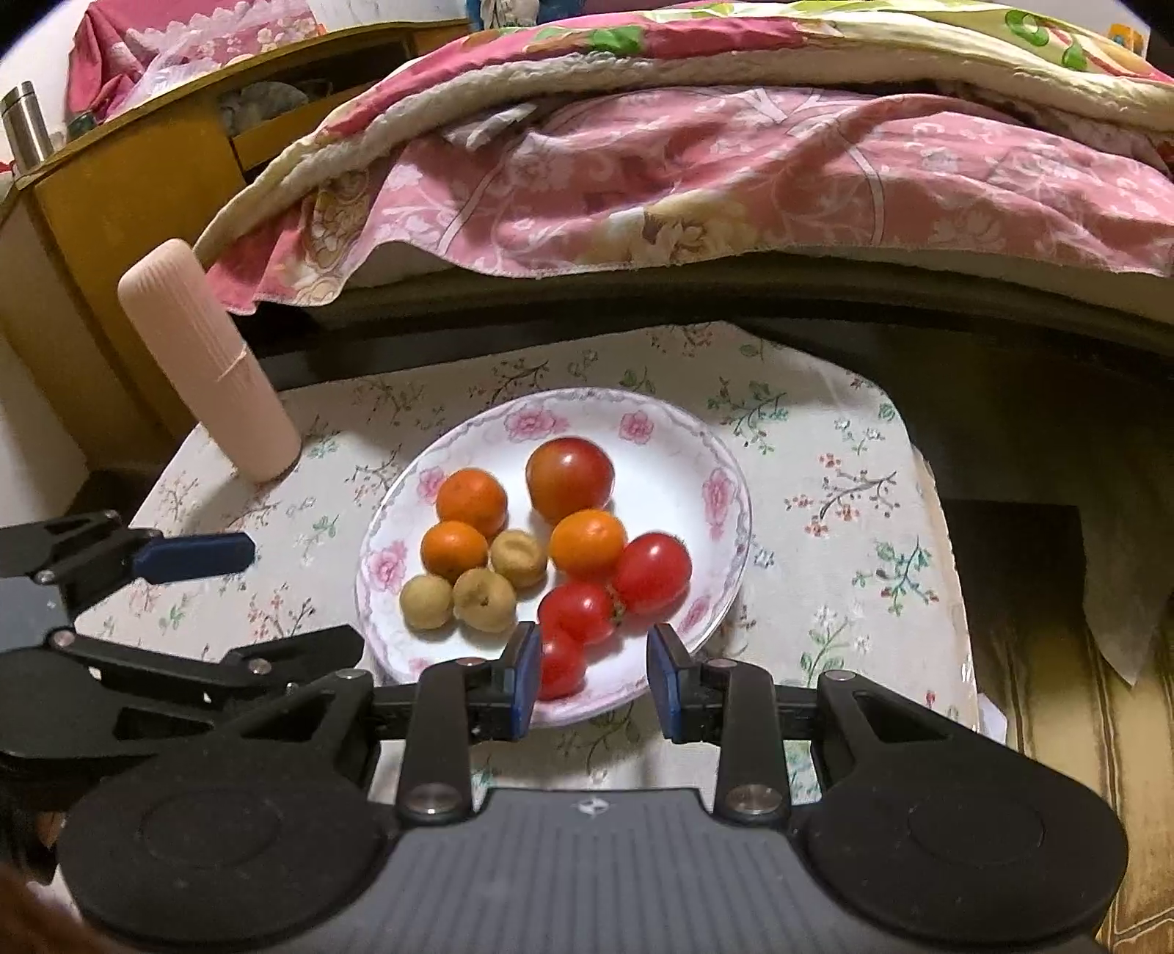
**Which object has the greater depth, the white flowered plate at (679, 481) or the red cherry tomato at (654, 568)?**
white flowered plate

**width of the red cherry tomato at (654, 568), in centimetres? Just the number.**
3.2

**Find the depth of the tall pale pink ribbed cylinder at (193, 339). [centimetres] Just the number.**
25.7

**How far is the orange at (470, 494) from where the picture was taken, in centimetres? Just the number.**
25.6

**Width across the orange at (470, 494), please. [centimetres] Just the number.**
3.5

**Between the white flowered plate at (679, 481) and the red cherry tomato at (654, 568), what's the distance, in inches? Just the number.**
2.4

